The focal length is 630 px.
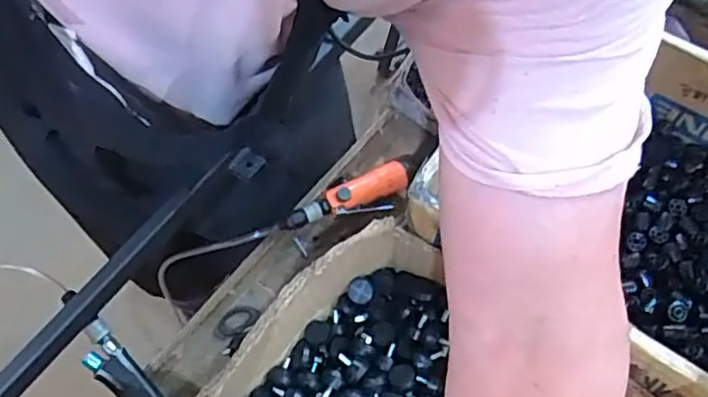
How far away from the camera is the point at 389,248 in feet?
2.253

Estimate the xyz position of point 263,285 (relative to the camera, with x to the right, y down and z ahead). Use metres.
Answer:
(-0.116, 0.113, 0.813)

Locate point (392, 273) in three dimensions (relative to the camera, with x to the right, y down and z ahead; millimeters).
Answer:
(45, 87, 734)

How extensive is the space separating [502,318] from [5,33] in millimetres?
325

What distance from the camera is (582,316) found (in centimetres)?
32.9

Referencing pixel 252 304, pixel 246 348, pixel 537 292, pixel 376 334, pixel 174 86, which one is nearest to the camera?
pixel 537 292

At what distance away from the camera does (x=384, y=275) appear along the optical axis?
73.1cm

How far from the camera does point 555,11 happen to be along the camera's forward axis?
0.274 m

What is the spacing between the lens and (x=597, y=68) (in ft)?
0.933

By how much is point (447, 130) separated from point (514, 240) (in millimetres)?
65

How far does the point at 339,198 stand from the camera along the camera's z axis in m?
0.815

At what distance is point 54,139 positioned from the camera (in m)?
0.581

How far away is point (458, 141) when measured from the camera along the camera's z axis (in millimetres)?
314

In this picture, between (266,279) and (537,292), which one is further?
(266,279)

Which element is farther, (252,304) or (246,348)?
(252,304)

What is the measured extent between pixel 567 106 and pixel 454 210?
80 mm

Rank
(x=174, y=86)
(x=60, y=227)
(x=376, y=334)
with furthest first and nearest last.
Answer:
(x=60, y=227), (x=376, y=334), (x=174, y=86)

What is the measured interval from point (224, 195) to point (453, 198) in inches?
16.93

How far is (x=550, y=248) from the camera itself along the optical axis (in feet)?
1.035

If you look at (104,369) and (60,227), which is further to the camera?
(60,227)

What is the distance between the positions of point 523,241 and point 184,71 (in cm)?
23.6

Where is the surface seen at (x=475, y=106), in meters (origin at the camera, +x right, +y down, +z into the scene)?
(0.058, -0.044, 0.300)

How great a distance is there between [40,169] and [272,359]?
0.336 metres
